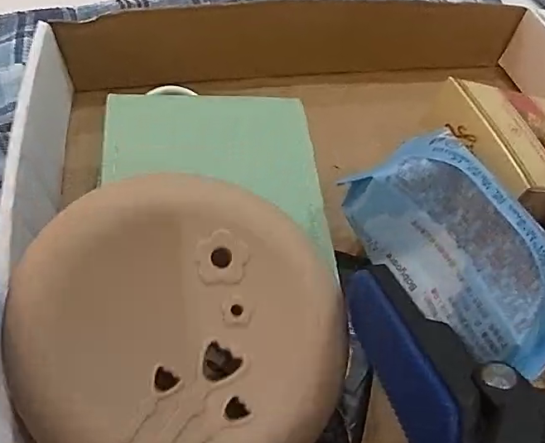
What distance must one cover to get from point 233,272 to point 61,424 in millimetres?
51

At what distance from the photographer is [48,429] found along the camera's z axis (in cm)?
9.3

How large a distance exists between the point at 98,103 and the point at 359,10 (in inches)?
4.79

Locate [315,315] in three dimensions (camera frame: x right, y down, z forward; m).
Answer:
(0.010, 0.021, 0.114)

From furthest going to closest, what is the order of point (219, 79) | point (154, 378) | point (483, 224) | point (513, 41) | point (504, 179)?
1. point (513, 41)
2. point (219, 79)
3. point (504, 179)
4. point (483, 224)
5. point (154, 378)

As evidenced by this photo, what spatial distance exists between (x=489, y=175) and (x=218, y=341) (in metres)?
0.085

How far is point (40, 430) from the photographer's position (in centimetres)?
9.3

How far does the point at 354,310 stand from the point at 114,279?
0.055 metres

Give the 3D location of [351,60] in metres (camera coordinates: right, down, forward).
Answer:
(0.039, -0.073, 0.228)

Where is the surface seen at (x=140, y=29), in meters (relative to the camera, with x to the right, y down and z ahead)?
(-0.052, -0.077, 0.188)

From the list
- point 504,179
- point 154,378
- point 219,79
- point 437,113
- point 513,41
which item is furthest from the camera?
point 513,41

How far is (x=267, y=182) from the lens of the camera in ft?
0.523

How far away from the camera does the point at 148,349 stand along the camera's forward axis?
0.104 m

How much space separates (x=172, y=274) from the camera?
112 mm

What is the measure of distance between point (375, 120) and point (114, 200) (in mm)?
140

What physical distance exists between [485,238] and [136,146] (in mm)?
108

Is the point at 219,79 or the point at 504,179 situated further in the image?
the point at 219,79

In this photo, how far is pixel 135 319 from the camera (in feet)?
0.348

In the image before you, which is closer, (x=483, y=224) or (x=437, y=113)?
(x=483, y=224)

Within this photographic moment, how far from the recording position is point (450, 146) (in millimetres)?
142

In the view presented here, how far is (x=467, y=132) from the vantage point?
0.172m

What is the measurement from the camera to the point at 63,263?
10.4cm

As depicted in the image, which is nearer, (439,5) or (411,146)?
(411,146)
